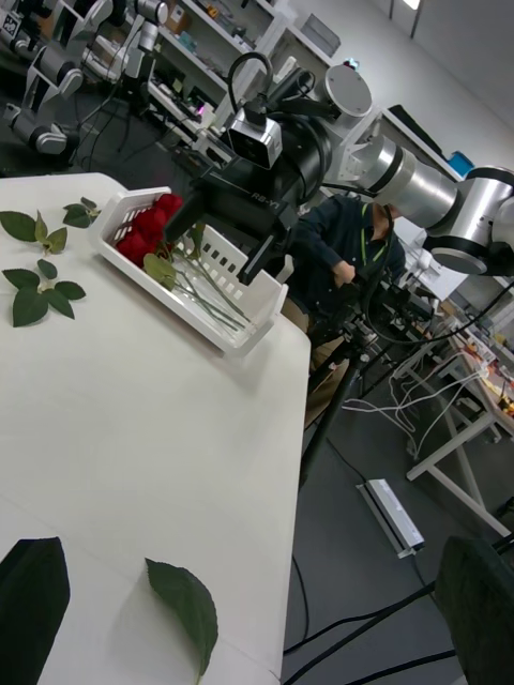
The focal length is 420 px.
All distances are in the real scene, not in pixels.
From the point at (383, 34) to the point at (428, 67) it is 673 millimeters.
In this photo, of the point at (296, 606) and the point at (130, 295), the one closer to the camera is the point at (130, 295).
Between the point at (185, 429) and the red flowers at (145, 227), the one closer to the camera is the point at (185, 429).
